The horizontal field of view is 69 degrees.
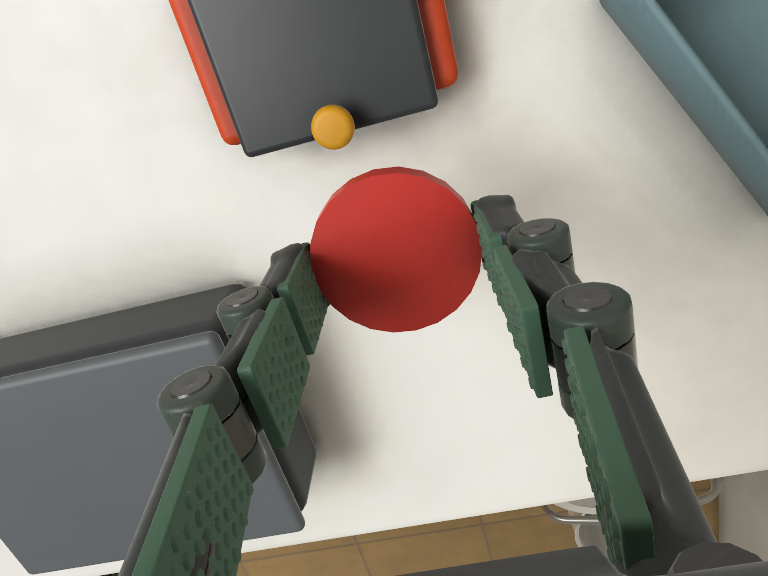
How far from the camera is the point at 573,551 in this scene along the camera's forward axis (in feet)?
0.168

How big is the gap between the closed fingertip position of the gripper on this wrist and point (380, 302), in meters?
0.020

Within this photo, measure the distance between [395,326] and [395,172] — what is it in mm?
54

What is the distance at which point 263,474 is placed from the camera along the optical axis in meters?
0.263

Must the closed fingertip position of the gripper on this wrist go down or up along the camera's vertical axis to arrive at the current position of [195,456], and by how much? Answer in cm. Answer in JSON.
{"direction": "down", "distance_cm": 3.2}

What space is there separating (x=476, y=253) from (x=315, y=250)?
2.05 inches

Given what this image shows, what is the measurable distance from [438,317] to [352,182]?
5.4 cm

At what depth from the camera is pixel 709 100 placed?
0.200m

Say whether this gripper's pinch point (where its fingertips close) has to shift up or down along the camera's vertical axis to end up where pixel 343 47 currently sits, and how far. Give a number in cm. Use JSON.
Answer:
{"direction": "up", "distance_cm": 8.6}

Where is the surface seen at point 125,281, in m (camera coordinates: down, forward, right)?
(-0.003, 0.287, -0.133)

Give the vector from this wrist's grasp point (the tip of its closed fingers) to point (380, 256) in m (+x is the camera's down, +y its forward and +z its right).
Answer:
(-0.008, 0.011, -0.005)

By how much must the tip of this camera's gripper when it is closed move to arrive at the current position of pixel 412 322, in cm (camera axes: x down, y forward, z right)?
(1.4, 2.2, 0.6)

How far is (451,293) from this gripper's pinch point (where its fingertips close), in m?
0.025

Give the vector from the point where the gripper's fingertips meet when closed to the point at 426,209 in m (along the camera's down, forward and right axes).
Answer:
(-0.022, 0.004, 0.009)

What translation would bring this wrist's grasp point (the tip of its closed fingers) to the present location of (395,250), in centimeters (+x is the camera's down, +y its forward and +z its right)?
(-1.0, 1.0, 0.0)

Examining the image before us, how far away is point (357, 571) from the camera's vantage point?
164.8 cm

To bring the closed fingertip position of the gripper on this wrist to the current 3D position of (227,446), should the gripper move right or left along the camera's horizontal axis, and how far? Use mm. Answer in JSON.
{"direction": "left", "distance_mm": 36}

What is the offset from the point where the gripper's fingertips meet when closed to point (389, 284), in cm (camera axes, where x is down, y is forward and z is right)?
(0.1, 1.5, -0.2)

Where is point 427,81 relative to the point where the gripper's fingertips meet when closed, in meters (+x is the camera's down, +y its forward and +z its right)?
(-0.075, 0.038, 0.012)

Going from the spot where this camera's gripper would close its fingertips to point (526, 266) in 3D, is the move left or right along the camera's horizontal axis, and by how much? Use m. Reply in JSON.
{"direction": "right", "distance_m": 0.029}
